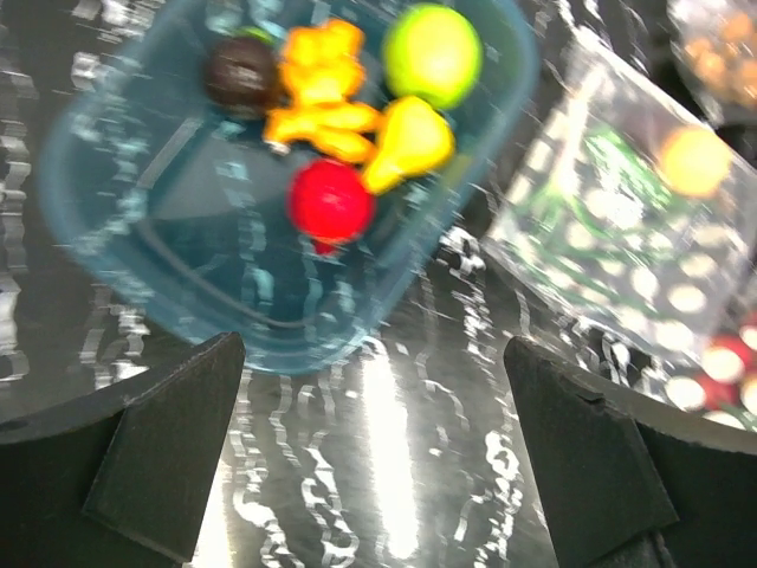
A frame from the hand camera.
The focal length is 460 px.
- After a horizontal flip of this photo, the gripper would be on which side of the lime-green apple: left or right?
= right
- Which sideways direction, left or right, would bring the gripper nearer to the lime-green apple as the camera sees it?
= right
